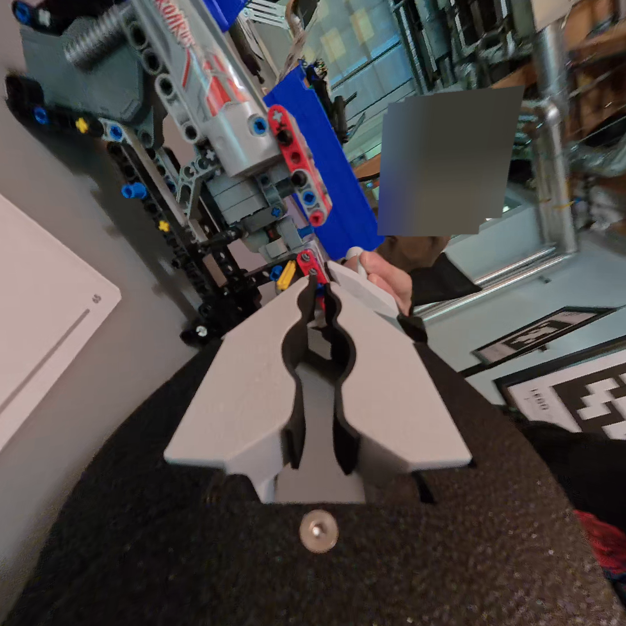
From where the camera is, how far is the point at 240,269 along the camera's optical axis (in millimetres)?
180

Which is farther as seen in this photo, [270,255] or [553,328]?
[553,328]

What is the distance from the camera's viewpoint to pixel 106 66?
0.120 meters

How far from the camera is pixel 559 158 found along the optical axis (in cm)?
285.9

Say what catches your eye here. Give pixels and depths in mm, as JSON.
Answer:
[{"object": "white instruction sheet", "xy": [7, 306], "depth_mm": 96}, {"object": "black-and-white marker board", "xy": [595, 398], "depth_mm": 570}, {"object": "lego model", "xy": [230, 143], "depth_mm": 121}]

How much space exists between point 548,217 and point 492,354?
3.465 metres

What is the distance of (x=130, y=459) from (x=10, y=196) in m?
0.108

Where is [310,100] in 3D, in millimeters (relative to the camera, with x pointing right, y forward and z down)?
(-3, 430, -290)

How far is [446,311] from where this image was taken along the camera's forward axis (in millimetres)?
3832

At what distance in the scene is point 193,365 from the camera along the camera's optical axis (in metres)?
0.088

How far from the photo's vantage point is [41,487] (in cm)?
8.6

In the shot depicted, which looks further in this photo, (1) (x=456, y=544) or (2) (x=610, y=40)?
(2) (x=610, y=40)

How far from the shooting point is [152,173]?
0.137 m

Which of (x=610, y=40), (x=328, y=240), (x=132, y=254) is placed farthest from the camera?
(x=610, y=40)

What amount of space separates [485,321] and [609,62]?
262.9 cm

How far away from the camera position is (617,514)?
272 mm

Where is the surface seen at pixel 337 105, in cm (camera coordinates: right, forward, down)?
(7.6, 97.5, -64.1)

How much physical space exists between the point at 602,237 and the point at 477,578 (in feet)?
15.852
